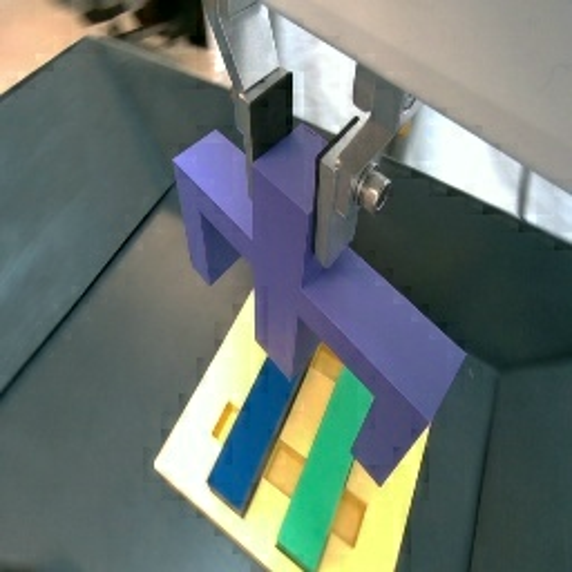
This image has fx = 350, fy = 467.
the spot at (x=506, y=456) distance from lens (mm) = 375
the spot at (x=139, y=77) distance from lens (mm) = 517
the spot at (x=309, y=523) distance from lens (mm) = 296
the spot at (x=233, y=329) distance from lens (mm) = 411
